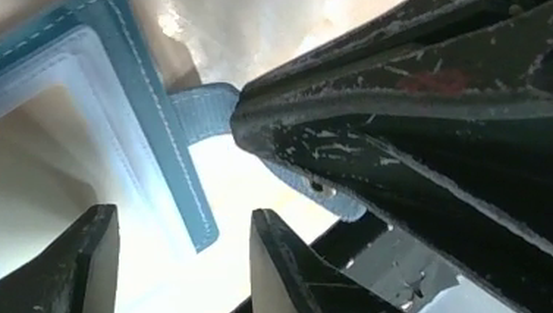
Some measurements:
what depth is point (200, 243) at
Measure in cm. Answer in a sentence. The distance between the lens and point (200, 243) is 20.0 cm.
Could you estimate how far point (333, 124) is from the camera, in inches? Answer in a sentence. Relative to the camera, point (333, 124) sits at a depth of 4.6 in.
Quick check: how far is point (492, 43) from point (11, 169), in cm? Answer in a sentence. Taking depth into account, point (492, 43) and point (11, 169) are 10.0 cm apart.
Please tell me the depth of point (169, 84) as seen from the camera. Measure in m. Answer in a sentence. Point (169, 84) sits 0.156 m from the camera.
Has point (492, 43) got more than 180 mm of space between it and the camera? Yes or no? No
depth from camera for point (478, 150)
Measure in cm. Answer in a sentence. From the lens, point (478, 150) is about 11.0 cm away.
